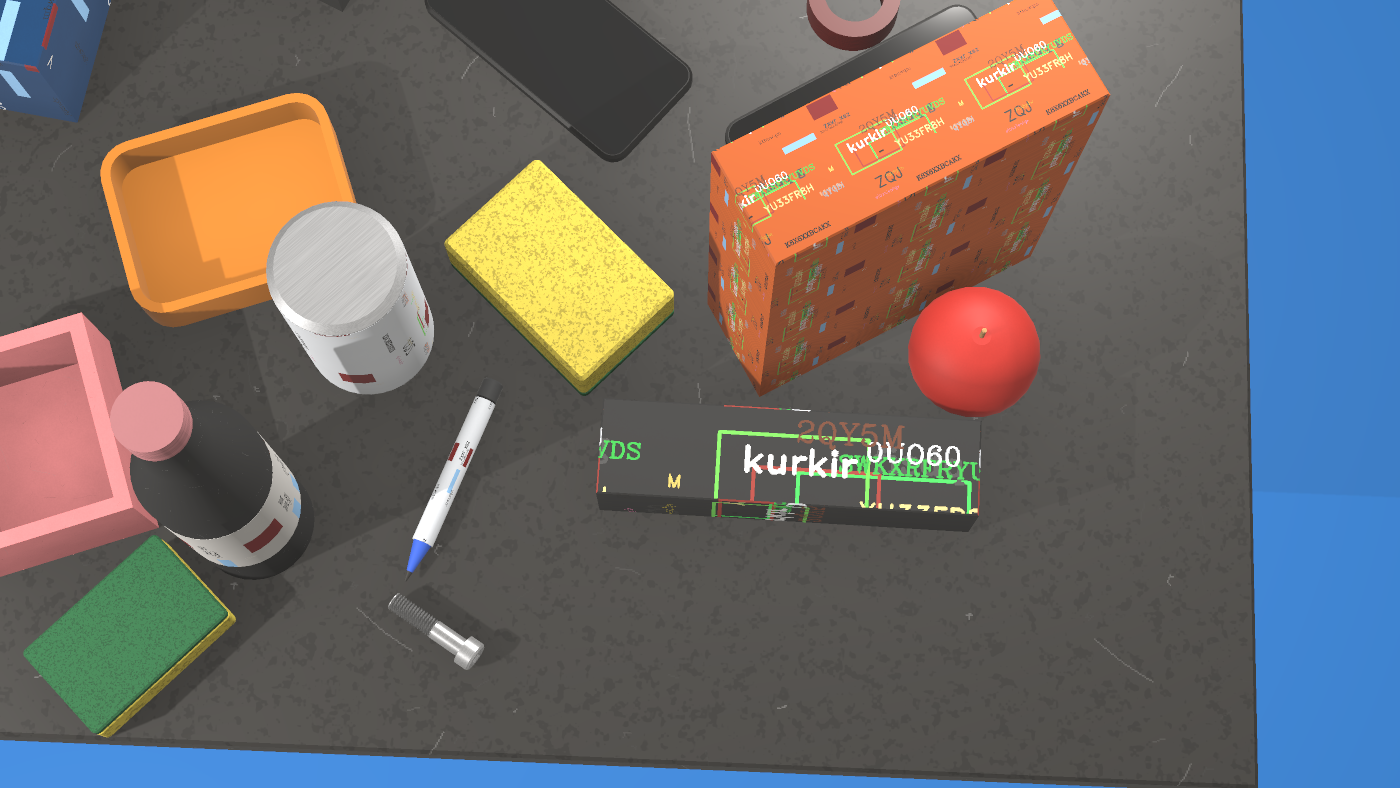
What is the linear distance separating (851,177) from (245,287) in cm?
35.8

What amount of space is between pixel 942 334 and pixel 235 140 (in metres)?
0.391

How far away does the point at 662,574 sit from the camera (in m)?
1.115

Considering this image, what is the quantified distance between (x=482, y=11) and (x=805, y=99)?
0.592ft

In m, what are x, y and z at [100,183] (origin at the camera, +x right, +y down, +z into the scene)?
(-0.318, -0.112, 1.164)

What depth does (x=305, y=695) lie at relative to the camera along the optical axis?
1.099 metres

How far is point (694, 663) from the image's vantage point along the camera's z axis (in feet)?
3.622

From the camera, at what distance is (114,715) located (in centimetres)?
107.1

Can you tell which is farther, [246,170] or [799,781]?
[799,781]

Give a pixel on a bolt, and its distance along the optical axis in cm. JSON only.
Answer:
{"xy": [438, 632], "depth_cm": 109.4}

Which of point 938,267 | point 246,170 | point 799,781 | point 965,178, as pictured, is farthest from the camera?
point 799,781

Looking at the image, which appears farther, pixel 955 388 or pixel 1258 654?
pixel 1258 654

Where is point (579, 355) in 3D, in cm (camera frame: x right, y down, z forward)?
(-6.1, -1.9, 110.6)

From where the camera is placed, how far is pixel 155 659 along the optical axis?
107.7cm

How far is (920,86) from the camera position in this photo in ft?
3.067

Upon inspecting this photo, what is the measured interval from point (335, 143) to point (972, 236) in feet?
1.109

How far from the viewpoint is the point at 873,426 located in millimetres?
1088

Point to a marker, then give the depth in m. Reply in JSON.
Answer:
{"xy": [453, 471], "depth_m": 1.116}

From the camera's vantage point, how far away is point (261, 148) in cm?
116.6
